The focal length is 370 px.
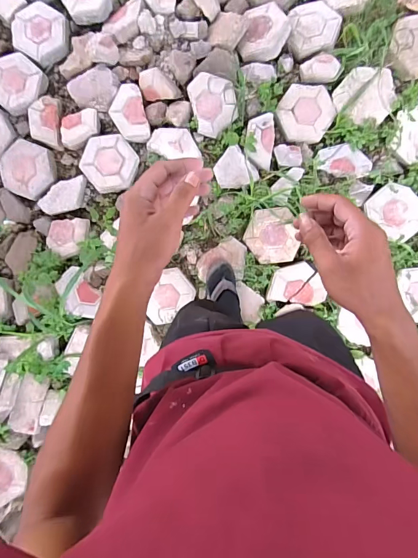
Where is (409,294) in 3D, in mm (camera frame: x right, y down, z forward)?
(722, 56, 1330)

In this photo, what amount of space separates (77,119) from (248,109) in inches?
24.82

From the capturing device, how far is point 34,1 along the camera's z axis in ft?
4.616

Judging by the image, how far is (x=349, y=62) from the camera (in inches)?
51.10

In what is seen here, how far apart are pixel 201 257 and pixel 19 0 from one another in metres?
1.203

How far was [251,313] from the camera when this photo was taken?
4.550ft

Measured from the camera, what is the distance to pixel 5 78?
140.3cm

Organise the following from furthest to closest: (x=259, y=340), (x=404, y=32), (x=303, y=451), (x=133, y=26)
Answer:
(x=133, y=26), (x=404, y=32), (x=259, y=340), (x=303, y=451)

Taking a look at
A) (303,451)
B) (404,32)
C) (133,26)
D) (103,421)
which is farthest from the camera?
(133,26)

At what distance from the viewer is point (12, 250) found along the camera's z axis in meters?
1.409

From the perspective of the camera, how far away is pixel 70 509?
1.034 ft

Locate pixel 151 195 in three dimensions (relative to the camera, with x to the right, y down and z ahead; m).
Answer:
(-0.056, -0.082, 0.363)

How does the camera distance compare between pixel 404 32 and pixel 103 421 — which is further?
pixel 404 32

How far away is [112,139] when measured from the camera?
1.365 m

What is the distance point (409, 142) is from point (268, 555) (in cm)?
145.1

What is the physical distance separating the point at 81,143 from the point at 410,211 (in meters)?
1.228

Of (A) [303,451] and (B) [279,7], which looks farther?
(B) [279,7]

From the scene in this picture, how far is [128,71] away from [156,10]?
0.247 m

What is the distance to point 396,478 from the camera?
0.236 metres

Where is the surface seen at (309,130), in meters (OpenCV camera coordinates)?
(0.365, -0.539, 1.343)

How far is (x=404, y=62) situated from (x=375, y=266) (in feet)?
4.203

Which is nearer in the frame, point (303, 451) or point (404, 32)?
point (303, 451)

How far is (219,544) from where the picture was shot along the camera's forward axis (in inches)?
6.91
